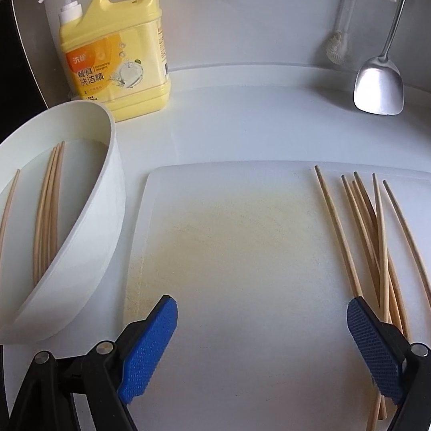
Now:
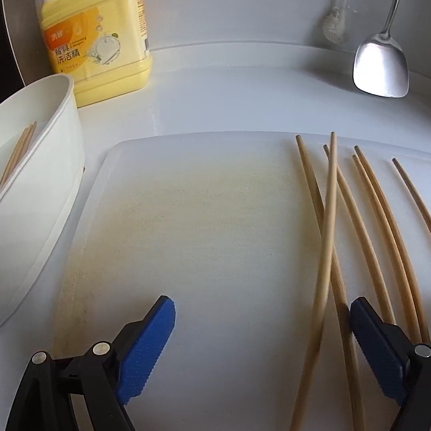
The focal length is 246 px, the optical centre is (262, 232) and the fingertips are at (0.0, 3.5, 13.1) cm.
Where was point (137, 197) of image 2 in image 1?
[185, 220]
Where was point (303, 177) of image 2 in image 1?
[324, 204]
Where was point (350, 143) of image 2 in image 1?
[351, 168]
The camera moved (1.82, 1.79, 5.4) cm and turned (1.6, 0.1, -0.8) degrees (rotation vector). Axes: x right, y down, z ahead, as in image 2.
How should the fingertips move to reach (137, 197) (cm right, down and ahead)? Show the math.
In image 1: (185, 220)
Lens distortion: too large to triangulate
Depth ≈ 15.4 cm
Right of the camera ≈ -8.7 cm
Down from the camera ≈ -2.4 cm
Offset = (right, down, depth) - fingertips = (-8.7, -2.4, 15.4) - (0.0, 3.5, 13.1) = (-8.7, -5.9, 2.3) cm
Between the fingers? no
